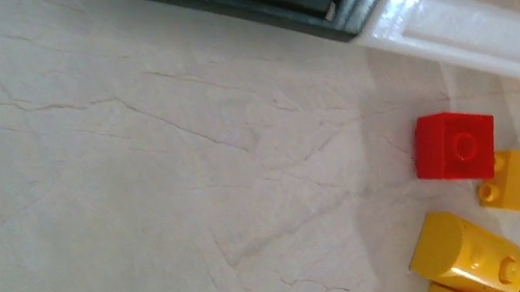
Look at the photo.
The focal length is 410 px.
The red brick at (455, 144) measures 0.038 meters across.
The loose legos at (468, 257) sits 0.186 meters from the camera.
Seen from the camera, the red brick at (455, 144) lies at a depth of 0.193 meters.
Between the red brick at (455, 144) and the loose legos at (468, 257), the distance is 0.052 meters.
